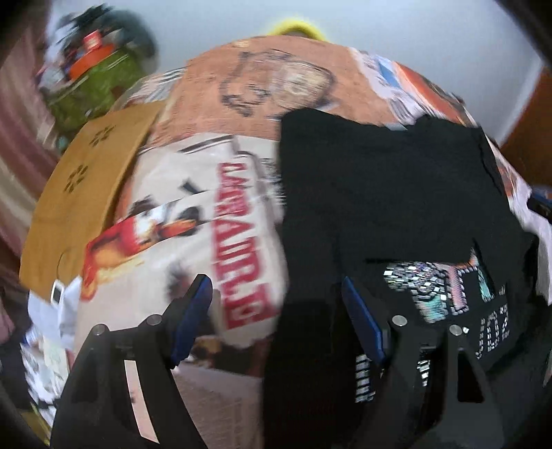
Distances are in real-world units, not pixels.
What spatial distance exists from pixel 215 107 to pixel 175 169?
5.54 inches

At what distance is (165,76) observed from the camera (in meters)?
0.547

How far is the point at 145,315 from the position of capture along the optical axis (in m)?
0.130

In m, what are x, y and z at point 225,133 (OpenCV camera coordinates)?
(-0.078, -0.135, 0.294)

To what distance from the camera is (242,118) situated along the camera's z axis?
31.2 centimetres

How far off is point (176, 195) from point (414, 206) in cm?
25.9

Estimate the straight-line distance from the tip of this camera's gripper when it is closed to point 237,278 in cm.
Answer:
3.7

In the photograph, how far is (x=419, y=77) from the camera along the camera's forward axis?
1.235 feet

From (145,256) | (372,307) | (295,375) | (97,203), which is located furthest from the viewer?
(97,203)

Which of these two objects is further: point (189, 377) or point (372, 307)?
point (189, 377)

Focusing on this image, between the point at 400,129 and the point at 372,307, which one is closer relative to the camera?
the point at 372,307

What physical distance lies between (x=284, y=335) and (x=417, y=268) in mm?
109

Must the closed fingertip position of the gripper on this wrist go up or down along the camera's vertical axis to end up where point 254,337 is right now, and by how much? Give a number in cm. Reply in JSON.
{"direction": "down", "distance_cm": 4.3}

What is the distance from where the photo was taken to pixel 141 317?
12.8cm

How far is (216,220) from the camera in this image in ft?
0.626

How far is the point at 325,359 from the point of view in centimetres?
10.6

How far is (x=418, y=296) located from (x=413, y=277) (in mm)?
15

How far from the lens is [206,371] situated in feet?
0.389

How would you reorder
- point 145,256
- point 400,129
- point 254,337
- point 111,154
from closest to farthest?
1. point 254,337
2. point 145,256
3. point 400,129
4. point 111,154

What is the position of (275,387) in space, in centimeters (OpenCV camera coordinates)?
(-0.1, 10.5, 10.6)

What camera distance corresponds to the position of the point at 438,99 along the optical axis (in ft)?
1.145

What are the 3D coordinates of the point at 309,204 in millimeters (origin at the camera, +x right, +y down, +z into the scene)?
(28, -15, 180)

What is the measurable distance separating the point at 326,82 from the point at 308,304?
0.377 metres

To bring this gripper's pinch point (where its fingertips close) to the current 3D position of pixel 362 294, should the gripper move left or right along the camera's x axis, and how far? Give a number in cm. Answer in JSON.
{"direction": "right", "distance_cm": 3.9}

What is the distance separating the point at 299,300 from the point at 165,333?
0.093m

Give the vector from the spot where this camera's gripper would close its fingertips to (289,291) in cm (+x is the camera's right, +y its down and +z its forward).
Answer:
(0.9, 1.3, 1.1)

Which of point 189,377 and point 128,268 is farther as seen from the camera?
point 128,268
